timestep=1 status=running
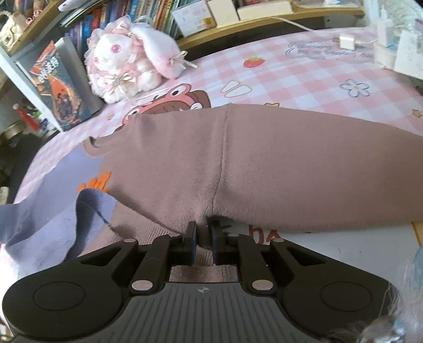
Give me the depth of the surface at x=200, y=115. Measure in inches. 10.0 inches
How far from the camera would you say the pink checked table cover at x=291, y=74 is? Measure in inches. 10.2 inches
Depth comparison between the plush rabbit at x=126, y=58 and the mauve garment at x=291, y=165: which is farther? the plush rabbit
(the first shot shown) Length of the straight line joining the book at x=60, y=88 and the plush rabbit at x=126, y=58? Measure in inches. 8.8 inches
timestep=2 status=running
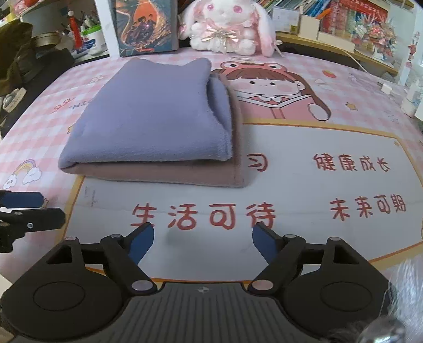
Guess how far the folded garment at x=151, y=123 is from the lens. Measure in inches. 7.7 inches
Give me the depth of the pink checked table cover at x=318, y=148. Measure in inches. 9.2 inches
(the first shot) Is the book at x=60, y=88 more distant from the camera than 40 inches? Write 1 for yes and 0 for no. 0
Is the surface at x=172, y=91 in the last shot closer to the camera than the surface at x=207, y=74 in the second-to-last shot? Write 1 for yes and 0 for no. 1
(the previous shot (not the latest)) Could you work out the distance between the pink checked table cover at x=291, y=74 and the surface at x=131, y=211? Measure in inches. 10.8 inches
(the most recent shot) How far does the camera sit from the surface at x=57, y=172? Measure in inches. 8.6 inches
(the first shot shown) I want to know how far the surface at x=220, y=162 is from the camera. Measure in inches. 7.6 inches
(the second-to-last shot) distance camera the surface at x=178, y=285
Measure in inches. 2.2 inches
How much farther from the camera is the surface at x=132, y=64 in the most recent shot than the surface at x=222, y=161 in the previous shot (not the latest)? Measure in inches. 4.1 inches
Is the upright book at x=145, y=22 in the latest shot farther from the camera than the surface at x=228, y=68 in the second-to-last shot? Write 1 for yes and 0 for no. 1
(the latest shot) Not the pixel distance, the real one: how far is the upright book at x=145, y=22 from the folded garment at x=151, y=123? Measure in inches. 15.5 inches
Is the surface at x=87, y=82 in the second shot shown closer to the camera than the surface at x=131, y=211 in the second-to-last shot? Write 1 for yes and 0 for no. 0
